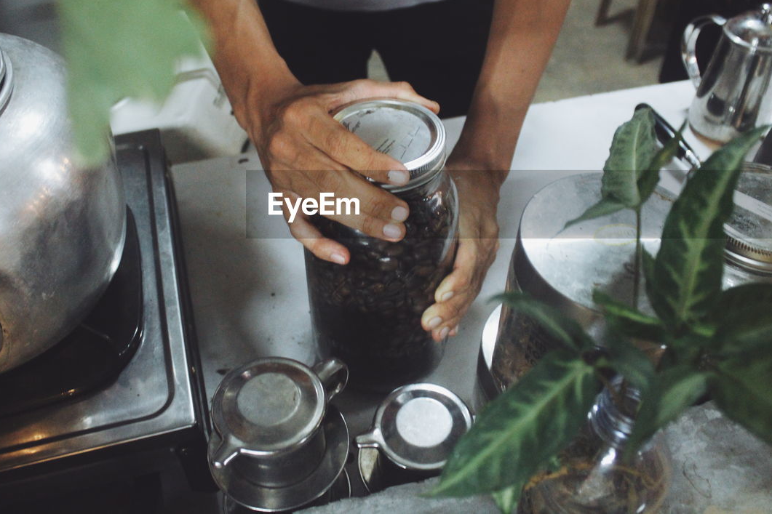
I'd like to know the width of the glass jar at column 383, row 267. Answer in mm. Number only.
88
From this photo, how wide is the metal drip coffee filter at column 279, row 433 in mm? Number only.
77
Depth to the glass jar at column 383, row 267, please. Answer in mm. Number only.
470
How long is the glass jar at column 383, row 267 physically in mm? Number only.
172
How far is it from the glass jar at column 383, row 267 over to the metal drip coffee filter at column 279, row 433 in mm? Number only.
111
